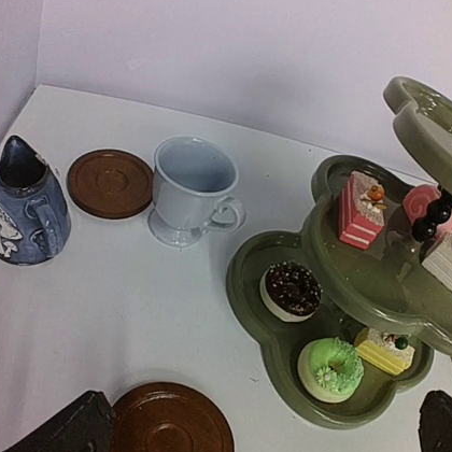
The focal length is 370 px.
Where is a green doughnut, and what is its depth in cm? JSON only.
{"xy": [328, 364], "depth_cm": 35.2}
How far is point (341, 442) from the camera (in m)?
0.317
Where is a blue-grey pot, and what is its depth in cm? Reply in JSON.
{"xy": [27, 217], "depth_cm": 27.2}
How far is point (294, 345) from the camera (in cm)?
36.4
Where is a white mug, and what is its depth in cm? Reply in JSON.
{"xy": [195, 175], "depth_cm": 39.1}
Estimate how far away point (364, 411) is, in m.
0.338
